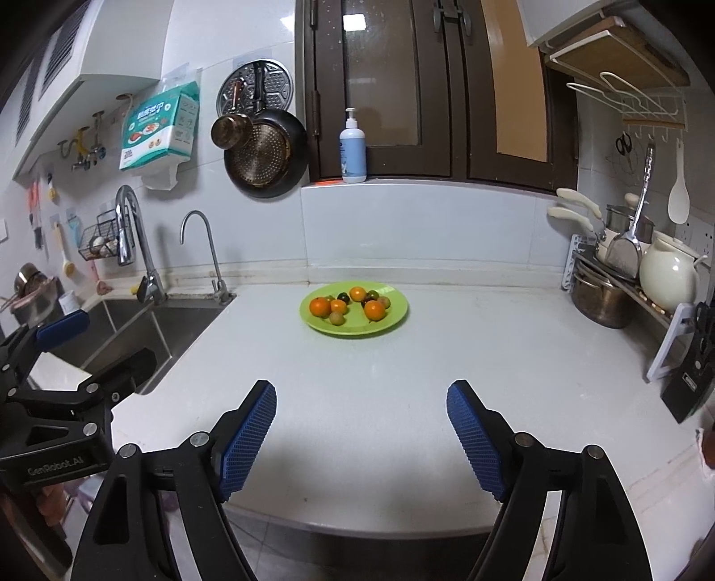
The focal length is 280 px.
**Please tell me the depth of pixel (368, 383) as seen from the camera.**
approximately 15.4 in

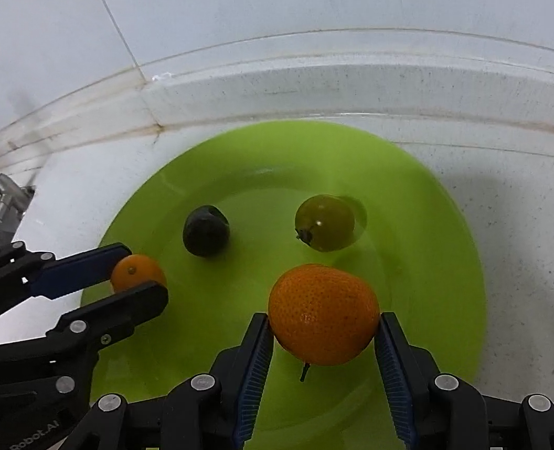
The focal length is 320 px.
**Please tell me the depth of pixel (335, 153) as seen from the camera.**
approximately 7.2 in

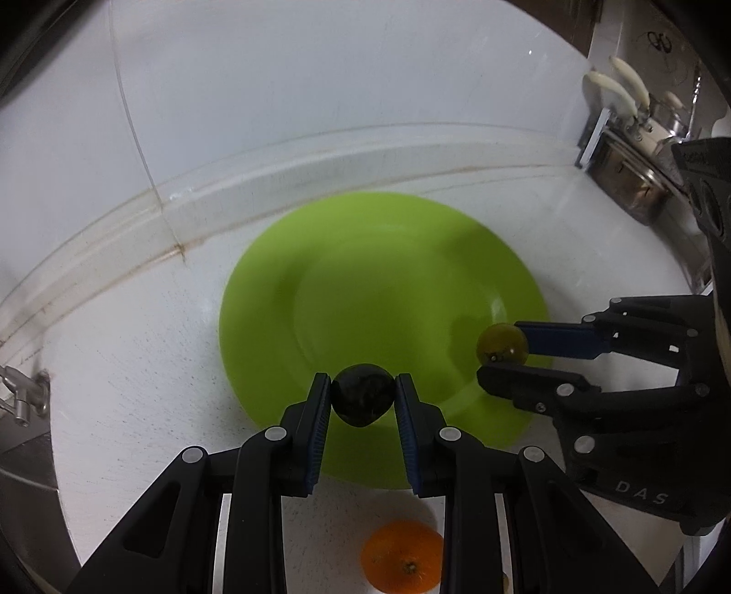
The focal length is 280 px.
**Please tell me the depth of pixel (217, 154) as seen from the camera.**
approximately 7.1 in

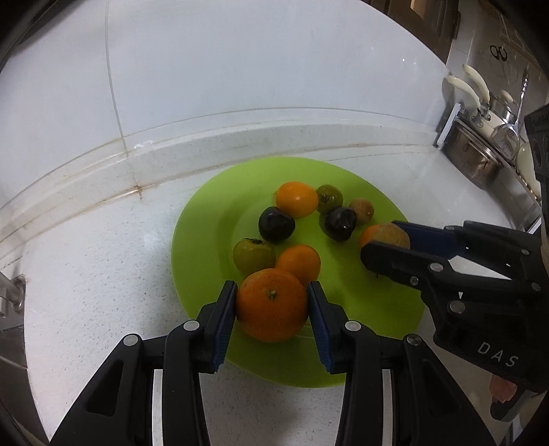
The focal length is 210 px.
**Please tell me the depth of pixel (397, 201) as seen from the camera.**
approximately 9.5 in

